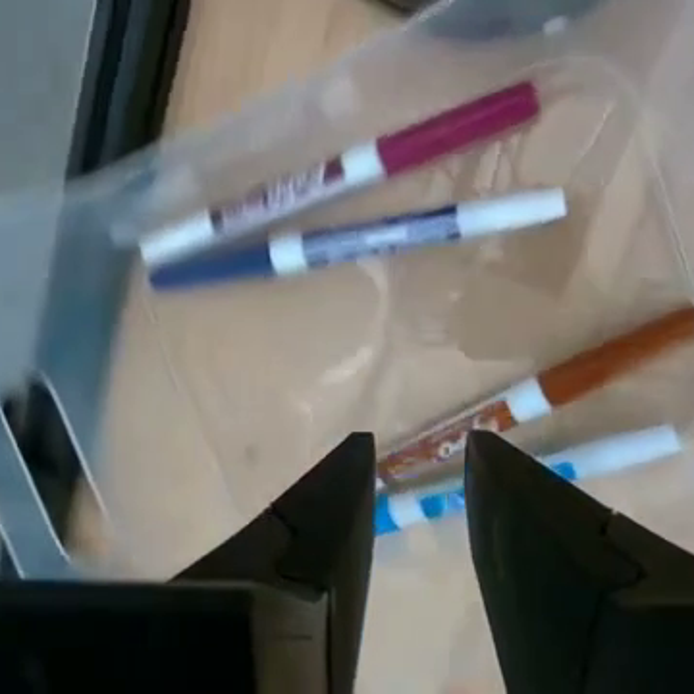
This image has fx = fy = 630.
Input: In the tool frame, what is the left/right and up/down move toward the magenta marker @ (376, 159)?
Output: 0.6 cm to the left, then 4.6 cm up.
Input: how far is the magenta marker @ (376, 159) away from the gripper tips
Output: 10.8 cm.
